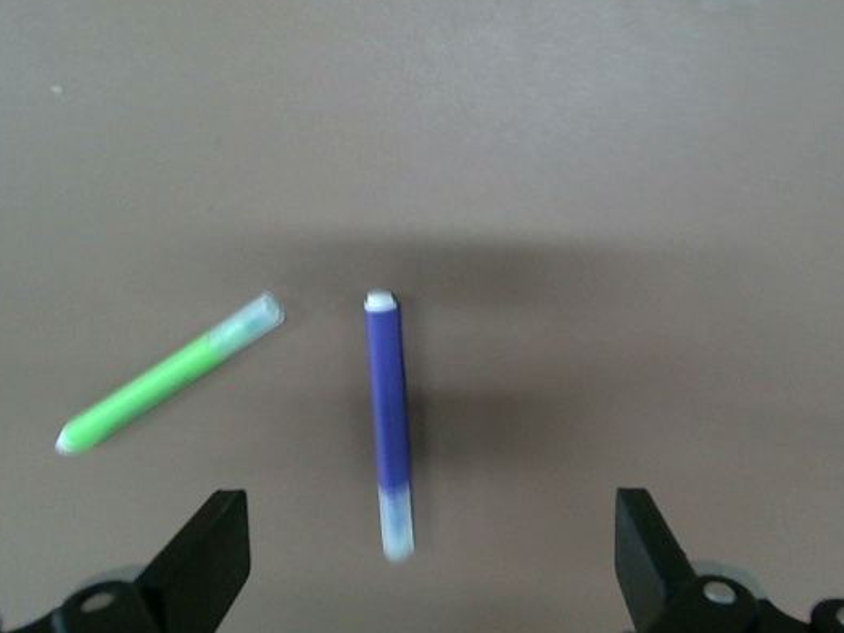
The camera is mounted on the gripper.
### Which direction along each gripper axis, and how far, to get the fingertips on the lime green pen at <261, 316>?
Left by 90 mm, up by 28 mm, forward by 134 mm.

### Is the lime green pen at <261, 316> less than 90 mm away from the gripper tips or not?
No.

